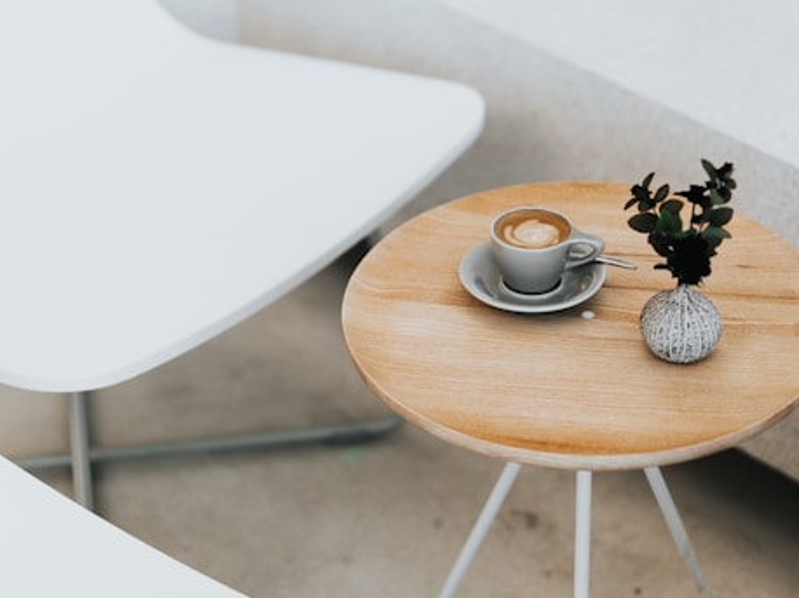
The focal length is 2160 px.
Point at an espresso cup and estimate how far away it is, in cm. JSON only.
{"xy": [538, 248], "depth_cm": 215.8}
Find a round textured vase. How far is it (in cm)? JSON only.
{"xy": [681, 325], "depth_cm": 205.7}
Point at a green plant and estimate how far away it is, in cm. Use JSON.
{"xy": [670, 222], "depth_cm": 206.6}
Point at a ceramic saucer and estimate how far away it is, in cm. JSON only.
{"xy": [508, 300], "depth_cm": 218.0}
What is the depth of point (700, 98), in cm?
265.0
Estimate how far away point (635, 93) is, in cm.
267.1
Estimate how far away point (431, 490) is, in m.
2.732
